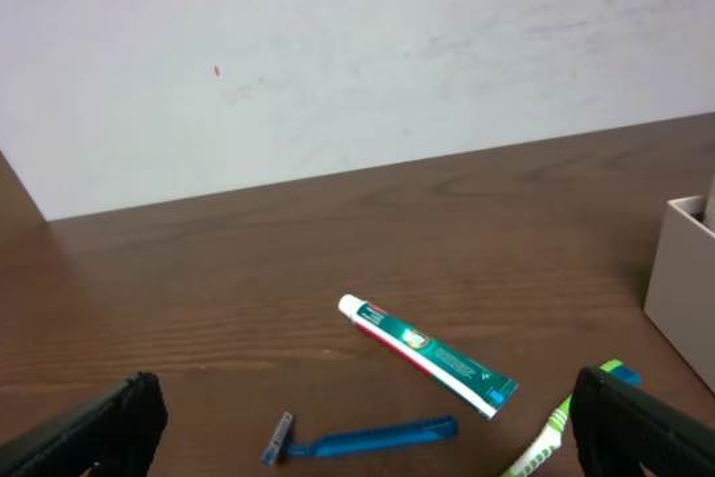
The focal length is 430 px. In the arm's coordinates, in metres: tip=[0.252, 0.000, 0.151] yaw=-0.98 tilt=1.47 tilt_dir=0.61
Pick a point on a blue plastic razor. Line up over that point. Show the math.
Blue plastic razor: at (434, 429)
Where the gripper would land: below the image
Offset right in the image ≈ 0.022 m
Offset up in the image ≈ 0.095 m
Image right, in the arm's axes = (cos(yaw), sin(yaw)) = (cos(-0.98), sin(-0.98)) = (0.557, -0.830)
Image up, in the arm's axes = (-sin(yaw), cos(yaw)) = (0.830, 0.557)
Move = offset right × image right + offset up × image up = 0.022 × (0.557, -0.830) + 0.095 × (0.830, 0.557) = (0.091, 0.035) m
New position = tip + move = (0.252, 0.000) + (0.091, 0.035) = (0.343, 0.035) m
Distance to move = √(0.091² + 0.035²) = 0.097 m
Already lined up (within 0.02 m)? 0.097 ≥ 0.02, so no
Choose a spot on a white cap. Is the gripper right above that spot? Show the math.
White cap: at (351, 304)
Where the gripper would land: below the image
Offset right in the image ≈ -0.028 m
Offset up in the image ≈ 0.206 m
Image right, in the arm's axes = (cos(yaw), sin(yaw)) = (cos(-0.98), sin(-0.98)) = (0.557, -0.830)
Image up, in the arm's axes = (-sin(yaw), cos(yaw)) = (0.830, 0.557)
Move = offset right × image right + offset up × image up = -0.028 × (0.557, -0.830) + 0.206 × (0.830, 0.557) = (0.155, 0.138) m
New position = tip + move = (0.252, 0.000) + (0.155, 0.138) = (0.407, 0.138) m
Distance to move = √(0.155² + 0.138²) = 0.208 m
Lined up (within 0.02 m)? 0.208 ≥ 0.02, so no
